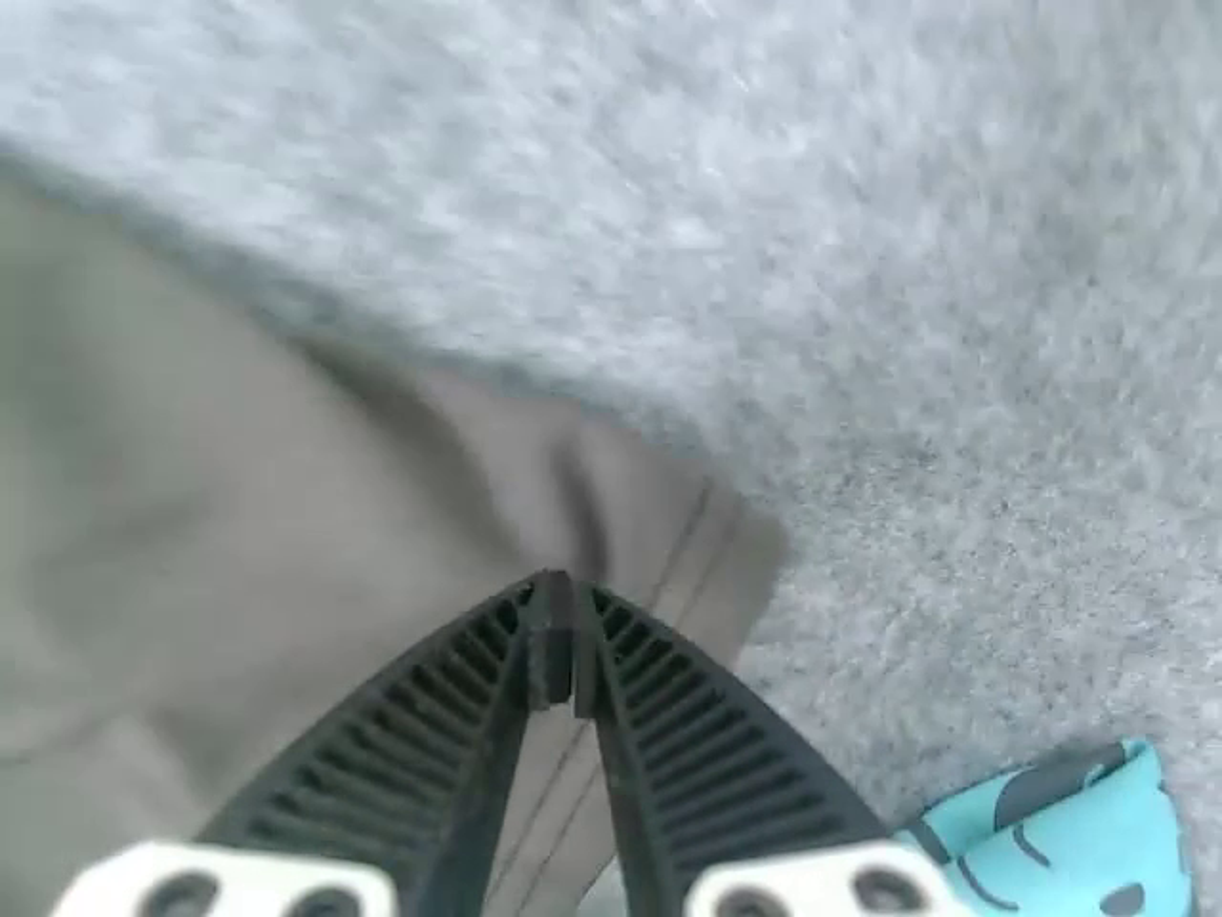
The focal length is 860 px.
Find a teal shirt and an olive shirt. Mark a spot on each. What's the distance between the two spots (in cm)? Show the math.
Teal shirt: pixel (1043, 841), depth ~ 18.2 cm
Olive shirt: pixel (230, 499), depth ~ 16.2 cm
Difference in the image plane ~ 17.8 cm
Depth difference = 18.2 - 16.2 = 2.0 cm
Straight-line distance = sqrt(difference in the image plane**2 + depth difference**2) = sqrt(17.8**2 + 2.0**2) = 17.9 cm
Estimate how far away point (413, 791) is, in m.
0.087
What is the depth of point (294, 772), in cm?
8.7
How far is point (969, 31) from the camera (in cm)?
15.9
